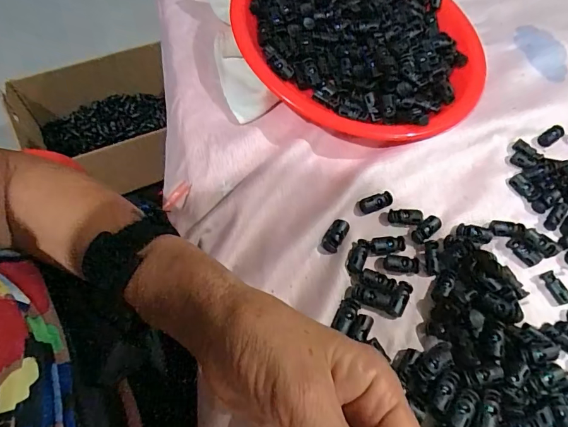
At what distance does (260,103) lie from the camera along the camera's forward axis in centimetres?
36.8

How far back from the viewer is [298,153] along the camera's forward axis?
0.353 metres

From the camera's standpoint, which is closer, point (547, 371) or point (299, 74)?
point (547, 371)

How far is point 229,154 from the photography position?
35.9 centimetres

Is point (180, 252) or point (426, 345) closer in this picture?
point (180, 252)

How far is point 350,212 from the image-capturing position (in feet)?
1.113

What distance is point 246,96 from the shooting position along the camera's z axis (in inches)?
14.58

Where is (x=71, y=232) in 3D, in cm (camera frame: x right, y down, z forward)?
(-13.6, 1.2, 25.5)

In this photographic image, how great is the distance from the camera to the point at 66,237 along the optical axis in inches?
10.12

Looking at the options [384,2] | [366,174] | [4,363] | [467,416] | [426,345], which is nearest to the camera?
[4,363]

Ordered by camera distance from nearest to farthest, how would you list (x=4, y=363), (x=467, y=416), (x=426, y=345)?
(x=4, y=363) < (x=467, y=416) < (x=426, y=345)

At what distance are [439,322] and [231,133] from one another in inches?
9.31

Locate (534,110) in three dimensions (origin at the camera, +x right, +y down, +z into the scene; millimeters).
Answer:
(252, -103, 400)

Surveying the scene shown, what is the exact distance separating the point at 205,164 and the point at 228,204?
2.13 inches

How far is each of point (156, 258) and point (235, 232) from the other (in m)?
0.095

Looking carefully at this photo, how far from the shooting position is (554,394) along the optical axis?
10.77 inches

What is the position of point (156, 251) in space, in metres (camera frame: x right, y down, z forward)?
(-0.074, 0.022, 0.231)

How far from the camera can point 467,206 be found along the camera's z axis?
0.353 metres

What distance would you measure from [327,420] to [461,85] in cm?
34.9

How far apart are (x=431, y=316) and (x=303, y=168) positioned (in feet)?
0.521

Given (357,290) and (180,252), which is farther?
(357,290)

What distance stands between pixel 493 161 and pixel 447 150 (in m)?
0.046

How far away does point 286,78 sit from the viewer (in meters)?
0.368
